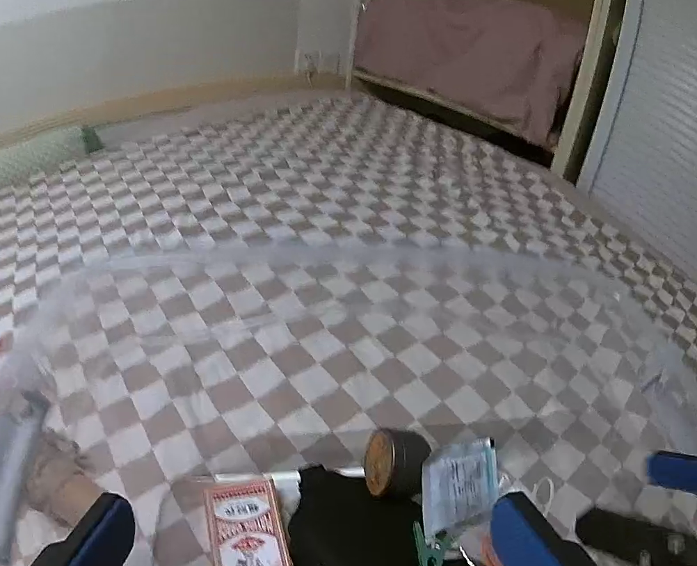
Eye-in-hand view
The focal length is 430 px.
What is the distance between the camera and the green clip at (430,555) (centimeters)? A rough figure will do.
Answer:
~25 cm.
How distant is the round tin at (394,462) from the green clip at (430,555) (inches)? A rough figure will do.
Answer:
~3 in.
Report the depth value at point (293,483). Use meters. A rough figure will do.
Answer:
~0.32 m.
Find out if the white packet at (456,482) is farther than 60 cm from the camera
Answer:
No.
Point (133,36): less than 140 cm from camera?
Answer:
Yes.
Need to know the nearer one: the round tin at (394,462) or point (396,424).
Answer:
The round tin at (394,462).
